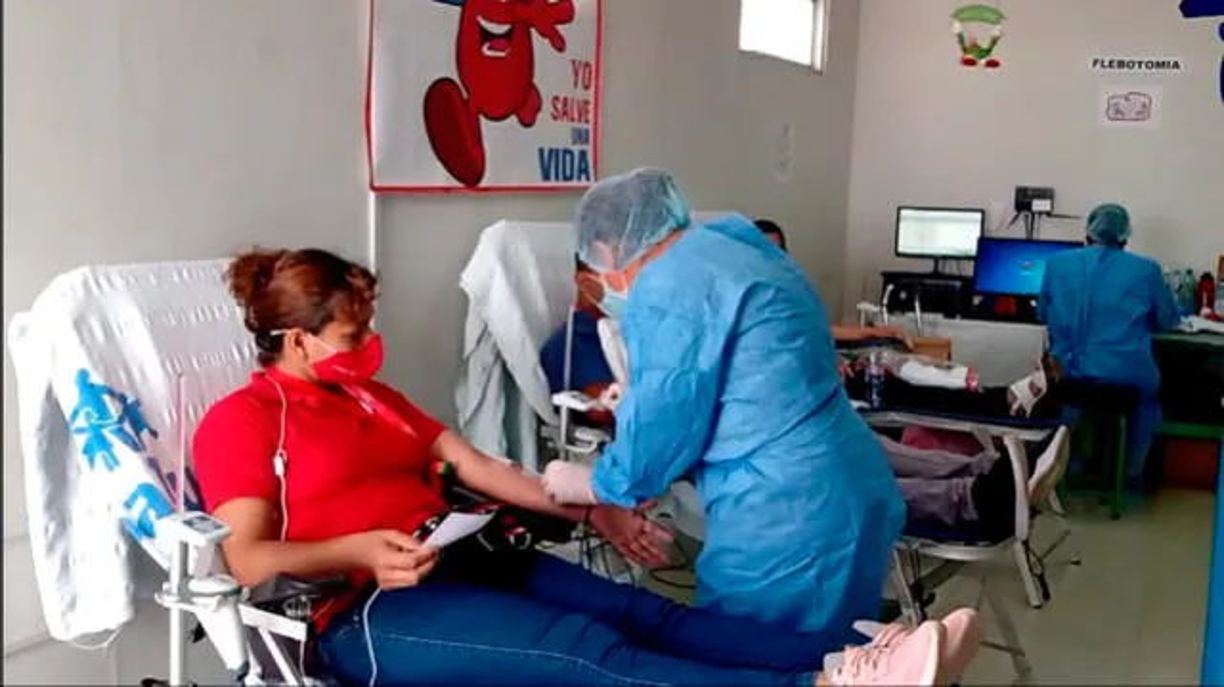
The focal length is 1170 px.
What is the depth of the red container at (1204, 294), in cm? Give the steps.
Endpoints: (1206, 271), (1203, 316)
Real span: about 19.7 cm
Span in pixels = sqrt((1206 - 1203)^2 + (316 - 271)^2) = 45 px
Depth = focal length * real span / span in pixels = 1170 * 19.7 / 45 = 512.2 cm
